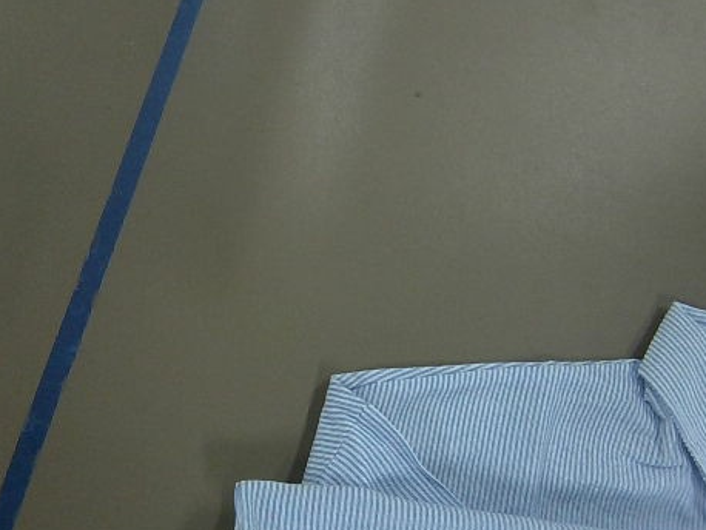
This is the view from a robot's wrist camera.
[request] Along the optical axis, what's the offset from the point at (188, 176) to the point at (568, 94) (cm)? Reply in plain English.
[reply] The difference in camera distance, the point at (568, 94) minus the point at (188, 176), is 5 centimeters.
[request] From the camera, how far is the point at (581, 16) (cm)? Reply in plain English.
[reply] The point at (581, 16) is at a depth of 40 centimeters.
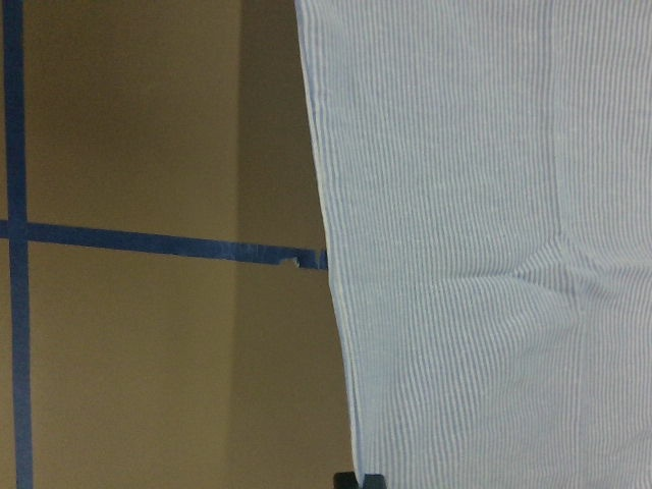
[request] From the camera, how far is the point at (528, 264) (cm)? Reply in plain English.
[reply] The point at (528, 264) is at a depth of 23 centimeters.
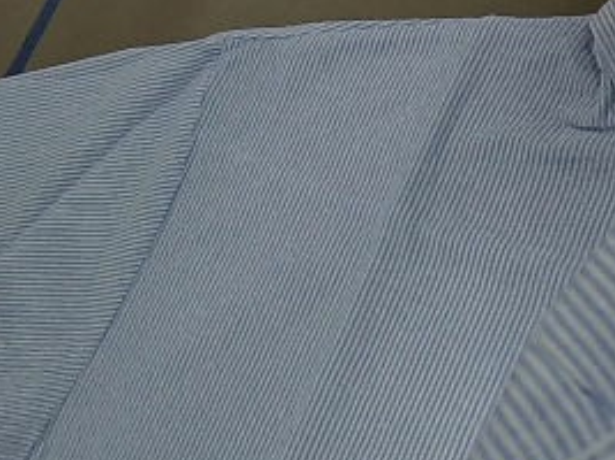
[request] From the camera, how far is the point at (72, 219) (cm)? Reply in plain English.
[reply] The point at (72, 219) is at a depth of 51 centimeters.
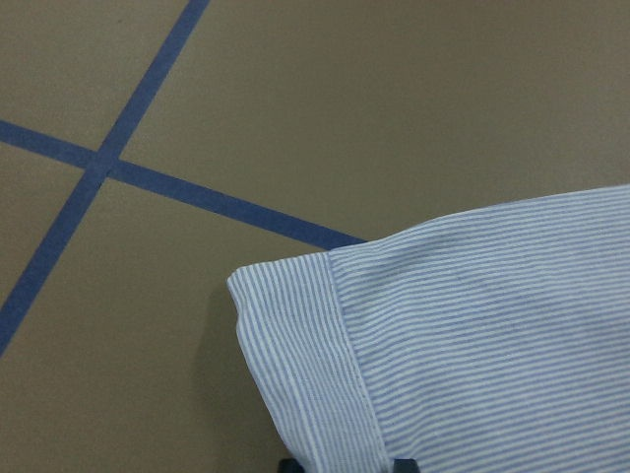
[request] From the camera, how far is the point at (302, 112) (cm)? Reply in plain English.
[reply] The point at (302, 112) is at a depth of 24 centimeters.
